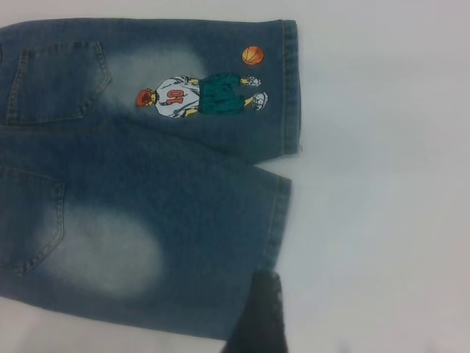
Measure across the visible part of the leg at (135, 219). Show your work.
Actual span ≈ 23.1 cm
Edge pixels: (118, 322), (151, 129)
Span in the image = sqrt((151 - 118)^2 + (322 - 129)^2) = 196 px
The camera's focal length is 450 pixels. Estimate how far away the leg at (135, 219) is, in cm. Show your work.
Depth = focal length * actual span / span in the image = 450 * 23.1 / 196 = 53.0 cm
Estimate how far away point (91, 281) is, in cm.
51.1
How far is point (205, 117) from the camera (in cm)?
56.7
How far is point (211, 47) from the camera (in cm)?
60.7
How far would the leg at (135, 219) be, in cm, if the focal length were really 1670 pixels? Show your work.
Depth = focal length * actual span / span in the image = 1670 * 23.1 / 196 = 196.8 cm
